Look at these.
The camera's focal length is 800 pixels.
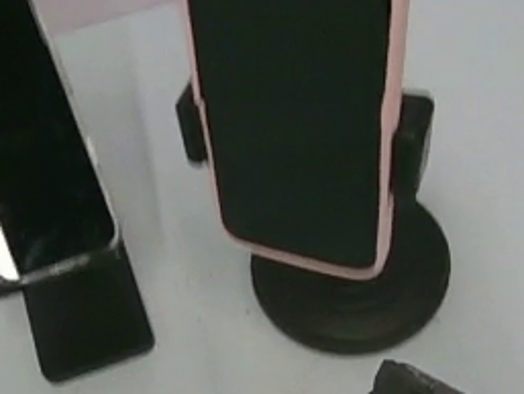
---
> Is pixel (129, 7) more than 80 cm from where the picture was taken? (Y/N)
N.
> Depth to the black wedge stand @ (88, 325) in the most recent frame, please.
46.4 cm.
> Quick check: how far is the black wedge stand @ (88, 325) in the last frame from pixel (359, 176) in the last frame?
22.6 cm.
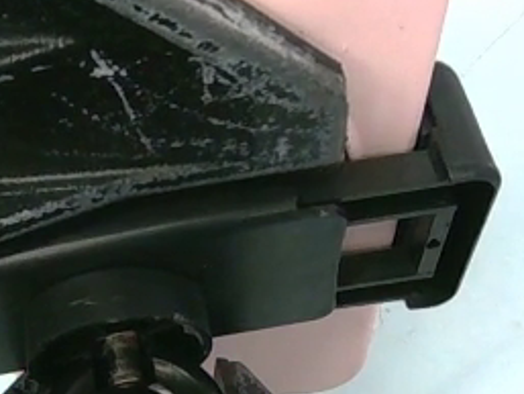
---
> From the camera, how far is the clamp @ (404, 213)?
11.0 cm.
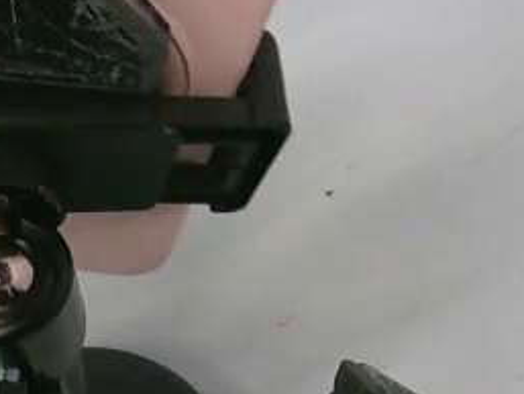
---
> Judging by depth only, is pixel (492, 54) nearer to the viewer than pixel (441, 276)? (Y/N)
N.
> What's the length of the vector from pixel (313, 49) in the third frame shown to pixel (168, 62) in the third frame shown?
27.0 cm.
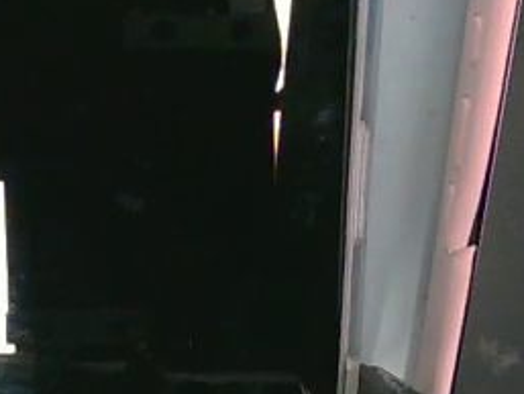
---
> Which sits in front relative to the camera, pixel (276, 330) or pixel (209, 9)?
Pixel (209, 9).
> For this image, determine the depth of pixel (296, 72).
12.2 cm.
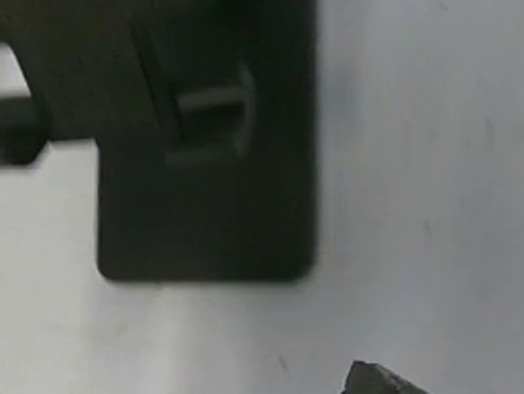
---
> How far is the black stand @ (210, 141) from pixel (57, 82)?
3.8 cm.
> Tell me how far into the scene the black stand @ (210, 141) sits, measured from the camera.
17.9 cm.
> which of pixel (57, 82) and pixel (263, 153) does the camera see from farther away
Pixel (263, 153).
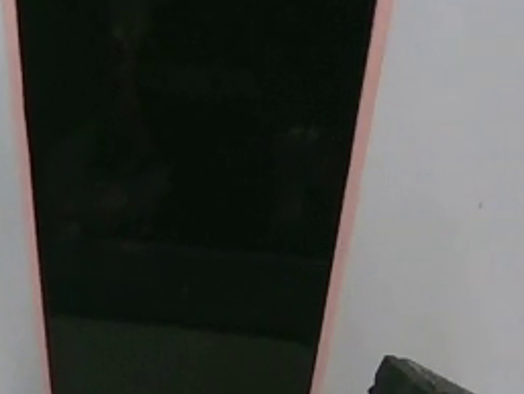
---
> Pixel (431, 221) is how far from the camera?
32.4 cm.
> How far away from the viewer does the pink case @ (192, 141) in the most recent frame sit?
17.4 cm.
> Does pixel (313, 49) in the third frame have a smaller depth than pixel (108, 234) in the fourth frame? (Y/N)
N.
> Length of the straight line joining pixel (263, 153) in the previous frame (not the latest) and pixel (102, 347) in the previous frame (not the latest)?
8.2 cm.
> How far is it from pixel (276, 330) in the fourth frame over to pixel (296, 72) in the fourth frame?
4.4 cm.
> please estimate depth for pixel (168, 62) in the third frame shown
14.2 cm.
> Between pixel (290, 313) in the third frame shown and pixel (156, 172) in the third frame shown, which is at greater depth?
Pixel (290, 313) in the third frame shown.
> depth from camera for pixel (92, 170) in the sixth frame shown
17.8 cm.
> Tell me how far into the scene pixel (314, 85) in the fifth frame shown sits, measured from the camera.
24.0 cm.
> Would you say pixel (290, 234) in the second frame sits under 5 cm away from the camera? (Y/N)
N.
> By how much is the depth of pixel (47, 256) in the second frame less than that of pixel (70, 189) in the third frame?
4.7 cm.
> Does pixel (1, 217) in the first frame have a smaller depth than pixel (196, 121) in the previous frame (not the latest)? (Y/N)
N.
